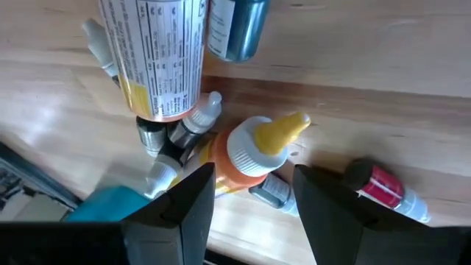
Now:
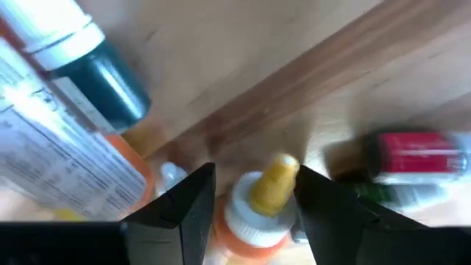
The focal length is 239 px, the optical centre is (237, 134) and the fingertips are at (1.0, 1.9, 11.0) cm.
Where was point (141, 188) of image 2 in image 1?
[194, 102]
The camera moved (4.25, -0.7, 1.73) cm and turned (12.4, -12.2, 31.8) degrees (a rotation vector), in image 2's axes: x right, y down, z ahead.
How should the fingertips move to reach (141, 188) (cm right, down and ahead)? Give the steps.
Match in image 1: (194, 102)
Lens distortion: small
With the camera's turn undone = (194, 102) rotated by (-12.4, 12.2, -31.8) degrees = (247, 165)
Parallax in x = 247 - 141 = 106 px
Pixels from centre = 247 - 237 = 10 px
Depth = (focal length · move right - pixels from centre · move ahead) / parallax = (239 · 4.25 - 10 · 1.73) / 106 = (1015.75 - 17.3) / 106 = 998.45 / 106 = 9.4 cm
Right of the camera = (x - centre x) · depth / focal length = (141 - 237) · 9.4 / 239 = -3.8 cm
Down from the camera = (y - centre y) · depth / focal length = (188 - 134) · 9.4 / 239 = 2.1 cm
From the fingertips = (right, down, depth) - fingertips = (-3.8, 2.1, 9.4) - (1.0, 1.9, 11.0) = (-4.8, 0.2, -1.6) cm
Is that point where the fingertips would close? maybe
